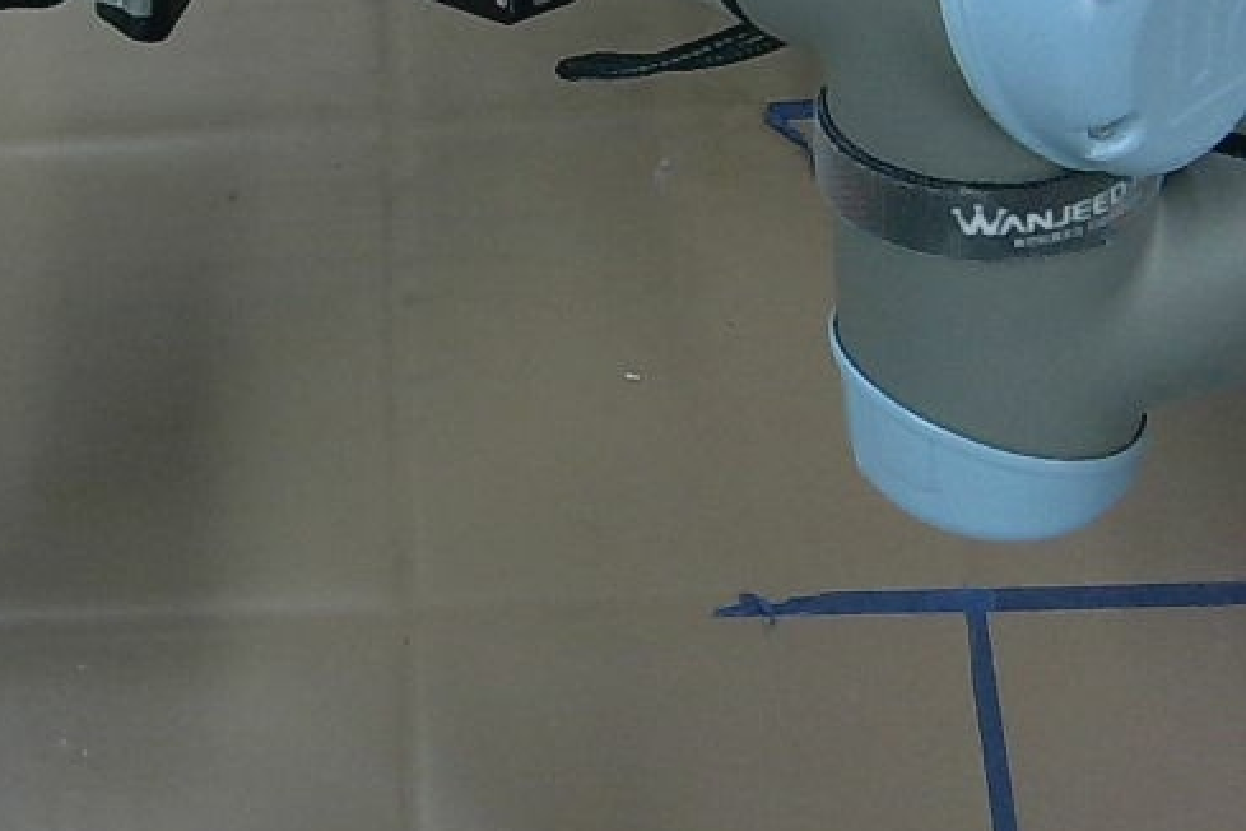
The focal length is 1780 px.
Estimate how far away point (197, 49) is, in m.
0.908
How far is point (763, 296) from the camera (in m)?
0.838
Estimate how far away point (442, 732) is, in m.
0.767
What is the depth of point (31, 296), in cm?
85.9
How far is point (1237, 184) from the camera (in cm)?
42.4
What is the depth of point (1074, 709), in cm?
75.6
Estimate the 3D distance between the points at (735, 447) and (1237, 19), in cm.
47.1
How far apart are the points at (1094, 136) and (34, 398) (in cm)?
57.4
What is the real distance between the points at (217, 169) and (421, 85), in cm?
11.0
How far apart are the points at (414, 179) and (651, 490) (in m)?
0.188
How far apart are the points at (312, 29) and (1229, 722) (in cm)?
51.8
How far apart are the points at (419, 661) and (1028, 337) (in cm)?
42.1
